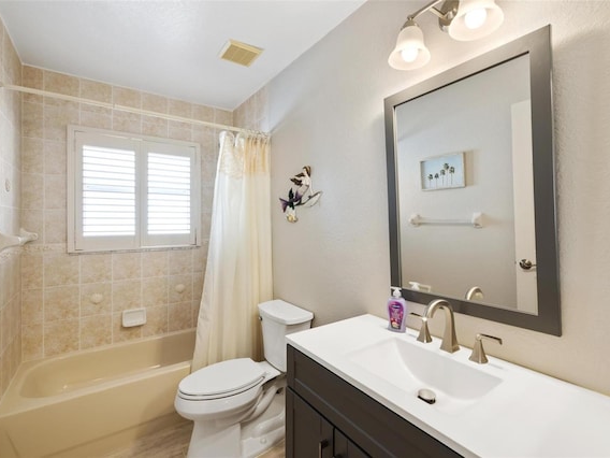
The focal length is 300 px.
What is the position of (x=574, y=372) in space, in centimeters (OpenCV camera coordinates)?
(79, 42, 84)

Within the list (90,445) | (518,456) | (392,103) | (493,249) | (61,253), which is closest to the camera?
(518,456)

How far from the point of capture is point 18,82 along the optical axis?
2.13 metres

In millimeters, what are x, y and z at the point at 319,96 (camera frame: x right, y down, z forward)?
(94, -816, 1832)

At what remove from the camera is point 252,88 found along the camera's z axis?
2522mm

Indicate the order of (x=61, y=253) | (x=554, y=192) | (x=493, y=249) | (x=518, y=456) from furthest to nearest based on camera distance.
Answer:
(x=61, y=253) > (x=493, y=249) > (x=554, y=192) > (x=518, y=456)

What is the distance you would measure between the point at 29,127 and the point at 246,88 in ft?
5.14

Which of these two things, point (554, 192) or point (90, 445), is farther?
point (90, 445)

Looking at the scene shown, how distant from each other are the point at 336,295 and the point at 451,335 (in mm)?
761

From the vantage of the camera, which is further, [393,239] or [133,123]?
[133,123]

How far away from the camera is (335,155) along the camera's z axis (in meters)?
1.71

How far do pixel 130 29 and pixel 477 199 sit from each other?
81.8 inches

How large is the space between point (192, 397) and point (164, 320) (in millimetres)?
1278

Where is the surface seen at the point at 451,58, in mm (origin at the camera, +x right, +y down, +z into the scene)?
(578, -668, 1142)

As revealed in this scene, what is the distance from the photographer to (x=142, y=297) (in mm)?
2609

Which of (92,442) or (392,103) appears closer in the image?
(392,103)

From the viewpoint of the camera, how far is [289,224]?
215 centimetres

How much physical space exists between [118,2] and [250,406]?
2258 mm

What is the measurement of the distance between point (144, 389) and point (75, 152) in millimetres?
1803

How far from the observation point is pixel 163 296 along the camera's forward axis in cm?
270

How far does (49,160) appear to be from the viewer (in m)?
2.28

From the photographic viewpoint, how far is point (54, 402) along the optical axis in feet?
5.59

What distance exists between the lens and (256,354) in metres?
2.31
